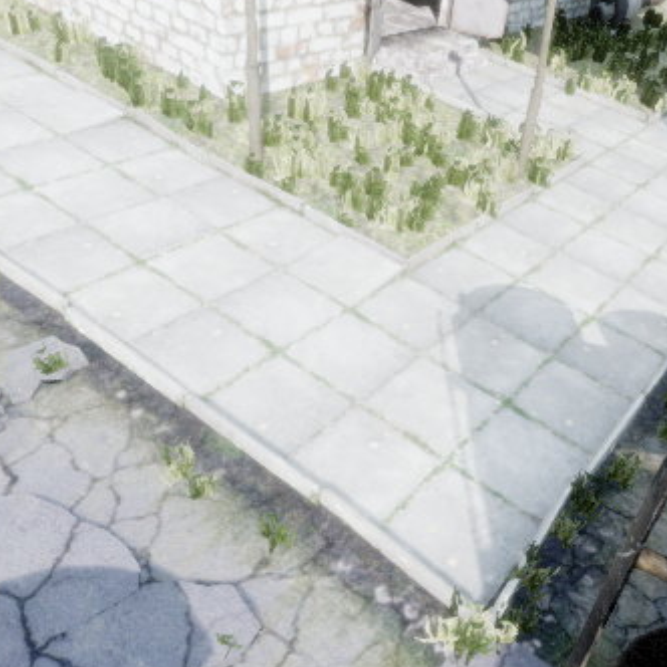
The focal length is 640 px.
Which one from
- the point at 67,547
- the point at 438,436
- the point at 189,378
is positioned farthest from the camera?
the point at 189,378

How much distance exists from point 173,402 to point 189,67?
23.8 feet

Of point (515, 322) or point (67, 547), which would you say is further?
point (515, 322)

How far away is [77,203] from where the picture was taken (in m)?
8.29

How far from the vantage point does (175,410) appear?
5.79 m

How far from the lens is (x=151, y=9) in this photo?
1129cm

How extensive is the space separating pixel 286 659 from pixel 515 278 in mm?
5203

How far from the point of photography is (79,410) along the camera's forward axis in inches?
227

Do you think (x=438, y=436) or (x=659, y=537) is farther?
(x=438, y=436)

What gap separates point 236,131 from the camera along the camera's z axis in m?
10.2

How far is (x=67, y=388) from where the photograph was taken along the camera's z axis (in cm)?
595

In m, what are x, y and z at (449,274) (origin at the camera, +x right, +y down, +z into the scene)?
(1.43, -0.69, 7.67)

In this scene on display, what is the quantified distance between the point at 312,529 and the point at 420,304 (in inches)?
123

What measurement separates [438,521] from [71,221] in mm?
5446

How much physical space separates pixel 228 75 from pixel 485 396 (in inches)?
282

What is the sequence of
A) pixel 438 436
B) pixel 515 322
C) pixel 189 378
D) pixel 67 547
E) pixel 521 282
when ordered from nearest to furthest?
1. pixel 67 547
2. pixel 438 436
3. pixel 189 378
4. pixel 515 322
5. pixel 521 282

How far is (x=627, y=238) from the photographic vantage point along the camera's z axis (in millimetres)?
8685

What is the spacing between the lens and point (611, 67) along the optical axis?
14.2m

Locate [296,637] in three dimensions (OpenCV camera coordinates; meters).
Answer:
(-0.22, 2.03, 4.22)

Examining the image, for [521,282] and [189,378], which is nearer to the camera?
[189,378]

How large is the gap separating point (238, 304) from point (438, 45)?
892 cm

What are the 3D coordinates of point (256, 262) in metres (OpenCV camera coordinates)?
(-0.78, -0.76, 7.60)

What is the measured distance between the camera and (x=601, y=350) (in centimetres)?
670
